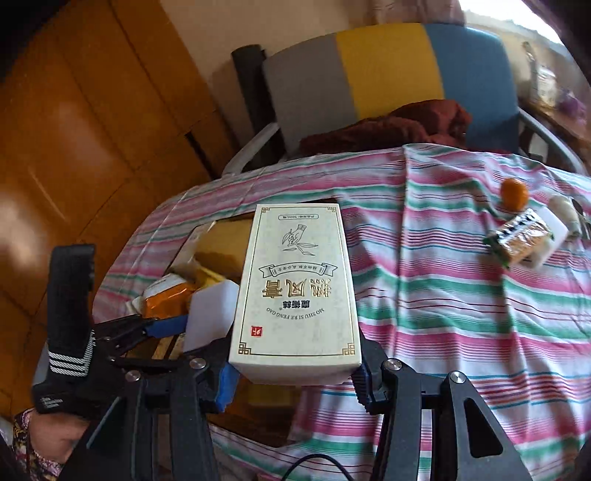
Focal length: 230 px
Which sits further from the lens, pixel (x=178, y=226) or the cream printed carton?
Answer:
pixel (x=178, y=226)
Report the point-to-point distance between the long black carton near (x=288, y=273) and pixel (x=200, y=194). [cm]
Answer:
I can't spot any long black carton.
